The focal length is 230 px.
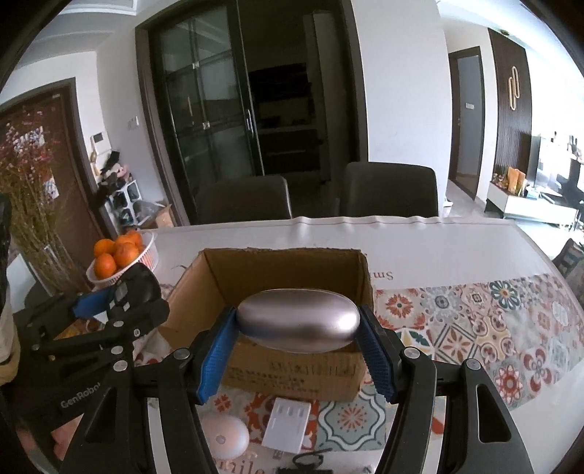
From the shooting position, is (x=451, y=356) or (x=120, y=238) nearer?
(x=451, y=356)

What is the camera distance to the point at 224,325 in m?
0.10

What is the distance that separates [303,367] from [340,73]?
1.62 metres

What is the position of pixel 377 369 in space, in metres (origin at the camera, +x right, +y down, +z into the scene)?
(0.032, 0.046, 0.075)

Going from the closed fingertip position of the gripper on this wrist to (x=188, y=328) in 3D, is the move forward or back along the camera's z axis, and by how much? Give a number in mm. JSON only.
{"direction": "forward", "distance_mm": 141}

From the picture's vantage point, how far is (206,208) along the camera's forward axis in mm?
768

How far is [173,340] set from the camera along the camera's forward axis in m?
0.21

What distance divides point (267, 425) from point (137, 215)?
1.94m

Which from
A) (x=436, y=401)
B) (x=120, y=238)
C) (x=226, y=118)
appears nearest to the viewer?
(x=436, y=401)

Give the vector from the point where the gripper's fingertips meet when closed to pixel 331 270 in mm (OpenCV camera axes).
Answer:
(47, -10, 168)

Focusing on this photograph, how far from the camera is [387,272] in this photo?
0.45m

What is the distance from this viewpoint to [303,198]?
2.26m

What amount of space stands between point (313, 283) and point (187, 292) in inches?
6.99

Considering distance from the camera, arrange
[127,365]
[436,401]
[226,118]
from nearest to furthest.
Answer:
[127,365] < [436,401] < [226,118]

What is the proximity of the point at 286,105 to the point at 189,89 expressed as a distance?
74.5 centimetres

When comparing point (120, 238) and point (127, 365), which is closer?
point (127, 365)

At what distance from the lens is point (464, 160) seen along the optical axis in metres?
2.54

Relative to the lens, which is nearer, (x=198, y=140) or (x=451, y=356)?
(x=451, y=356)

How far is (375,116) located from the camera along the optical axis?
43.59 inches

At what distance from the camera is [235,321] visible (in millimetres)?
109

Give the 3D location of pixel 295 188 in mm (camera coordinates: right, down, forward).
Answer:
(6, -687, 2395)

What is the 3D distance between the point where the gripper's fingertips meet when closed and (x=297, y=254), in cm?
16.0

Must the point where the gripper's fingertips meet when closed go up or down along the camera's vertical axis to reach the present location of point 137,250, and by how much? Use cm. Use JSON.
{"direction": "up", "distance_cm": 3.8}

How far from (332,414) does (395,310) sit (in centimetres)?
21.2

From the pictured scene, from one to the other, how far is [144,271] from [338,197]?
1.69 metres

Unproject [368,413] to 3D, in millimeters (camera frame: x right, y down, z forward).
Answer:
(97, 216, 230)

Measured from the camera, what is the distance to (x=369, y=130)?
1.17m
